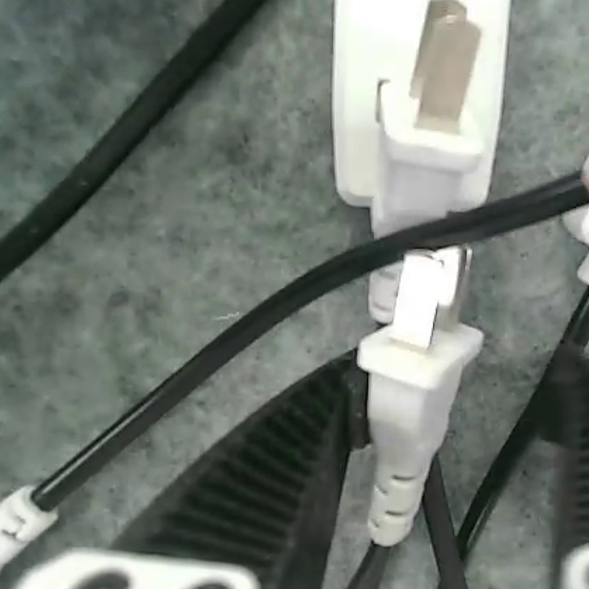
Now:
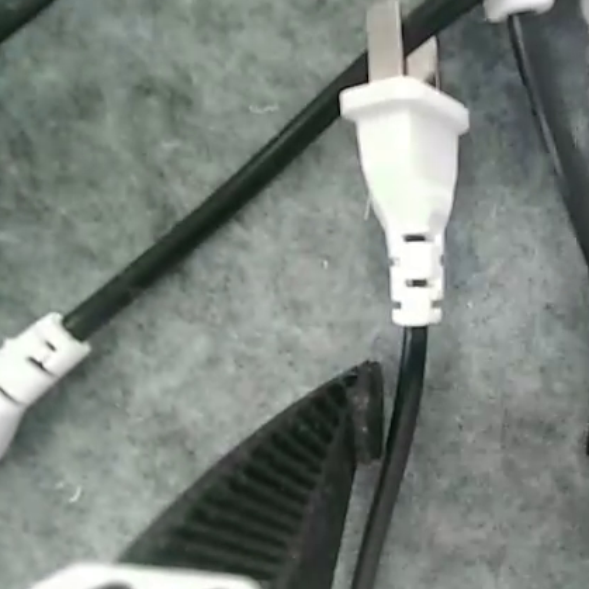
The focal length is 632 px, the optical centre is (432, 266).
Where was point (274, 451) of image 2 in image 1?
on the gripper
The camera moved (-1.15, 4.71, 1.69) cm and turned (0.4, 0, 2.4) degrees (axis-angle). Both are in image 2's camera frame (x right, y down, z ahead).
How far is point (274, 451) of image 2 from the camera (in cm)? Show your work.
In image 1: it moves with the camera, so can't triangulate
Estimated depth ≈ 9.8 cm
